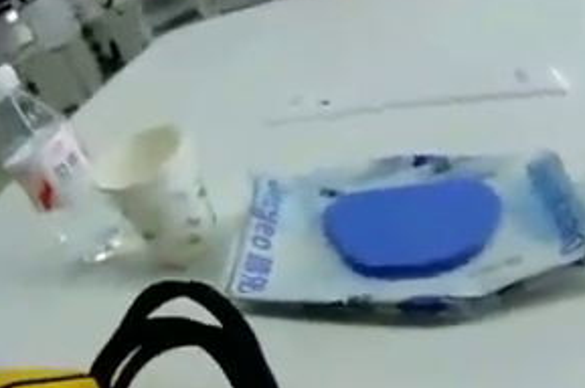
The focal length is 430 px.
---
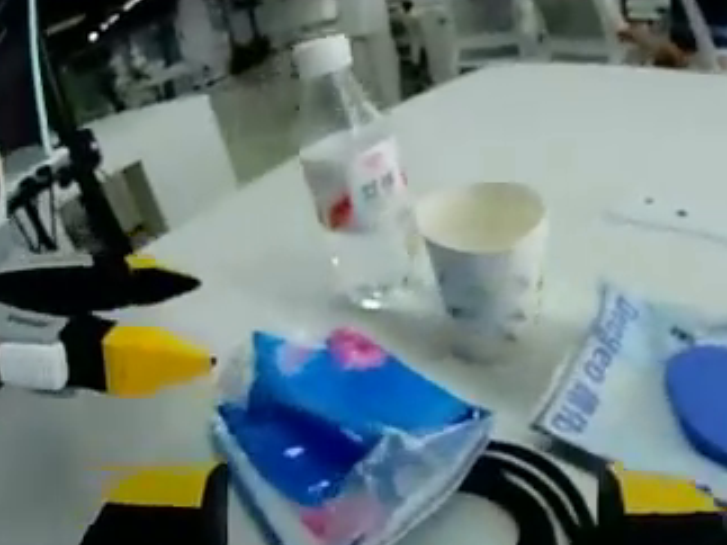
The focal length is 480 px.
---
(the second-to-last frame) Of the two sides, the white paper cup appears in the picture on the left.
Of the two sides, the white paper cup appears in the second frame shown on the right.
